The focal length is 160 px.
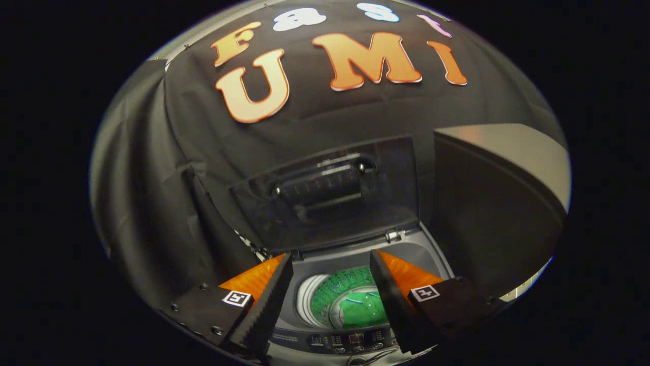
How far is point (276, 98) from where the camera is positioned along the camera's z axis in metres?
0.486

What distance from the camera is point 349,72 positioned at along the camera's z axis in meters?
0.433

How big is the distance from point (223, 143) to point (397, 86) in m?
0.755

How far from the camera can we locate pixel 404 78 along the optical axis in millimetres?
428

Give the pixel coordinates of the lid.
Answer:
(330, 198)

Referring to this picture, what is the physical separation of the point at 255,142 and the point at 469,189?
0.694 meters

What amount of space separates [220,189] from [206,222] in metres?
0.187

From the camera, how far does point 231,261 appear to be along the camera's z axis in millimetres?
636

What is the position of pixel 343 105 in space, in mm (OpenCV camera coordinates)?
(47, -321, 508)

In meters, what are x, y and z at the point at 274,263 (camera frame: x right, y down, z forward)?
(-0.049, 0.079, 0.125)

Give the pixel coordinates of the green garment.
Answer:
[363,307]

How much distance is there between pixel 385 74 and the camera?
0.429m

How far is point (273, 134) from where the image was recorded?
0.571 metres

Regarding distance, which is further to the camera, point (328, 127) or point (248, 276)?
point (328, 127)

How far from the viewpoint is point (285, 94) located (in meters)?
0.479

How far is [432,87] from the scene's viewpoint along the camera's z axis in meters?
0.440

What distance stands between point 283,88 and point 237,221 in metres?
0.697

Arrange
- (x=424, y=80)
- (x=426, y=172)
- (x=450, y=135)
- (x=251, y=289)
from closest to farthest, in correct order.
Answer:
(x=251, y=289), (x=450, y=135), (x=424, y=80), (x=426, y=172)

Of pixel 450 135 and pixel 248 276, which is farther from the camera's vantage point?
pixel 450 135
